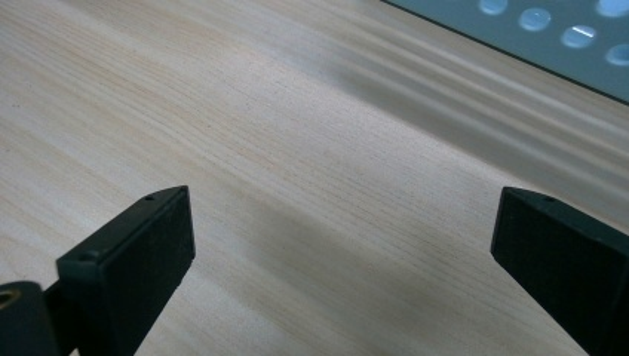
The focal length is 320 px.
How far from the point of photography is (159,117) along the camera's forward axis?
0.140 metres

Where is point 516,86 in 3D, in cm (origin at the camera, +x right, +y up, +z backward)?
(8.2, 3.7, -13.0)

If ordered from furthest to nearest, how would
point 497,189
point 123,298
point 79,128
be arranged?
point 79,128, point 497,189, point 123,298

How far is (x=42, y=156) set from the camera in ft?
0.461

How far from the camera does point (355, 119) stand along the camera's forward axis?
0.133 m

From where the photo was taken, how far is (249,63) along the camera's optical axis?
143 millimetres

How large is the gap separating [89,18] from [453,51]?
0.561ft

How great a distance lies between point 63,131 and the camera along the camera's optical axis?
0.468ft

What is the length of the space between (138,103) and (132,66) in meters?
0.020

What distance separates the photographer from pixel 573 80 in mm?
127

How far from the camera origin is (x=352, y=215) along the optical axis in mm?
124

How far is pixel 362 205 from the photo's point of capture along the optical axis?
0.124 meters

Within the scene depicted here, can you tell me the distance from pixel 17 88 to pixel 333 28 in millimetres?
149

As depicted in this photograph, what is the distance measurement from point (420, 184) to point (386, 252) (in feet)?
0.096

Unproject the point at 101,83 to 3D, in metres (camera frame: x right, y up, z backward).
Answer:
(-0.097, 0.043, -0.147)

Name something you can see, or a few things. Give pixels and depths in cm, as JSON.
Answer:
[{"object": "wooden table", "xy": [297, 111], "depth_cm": 13.5}]

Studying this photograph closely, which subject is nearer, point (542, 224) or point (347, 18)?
point (542, 224)

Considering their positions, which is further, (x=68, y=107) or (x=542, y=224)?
(x=68, y=107)
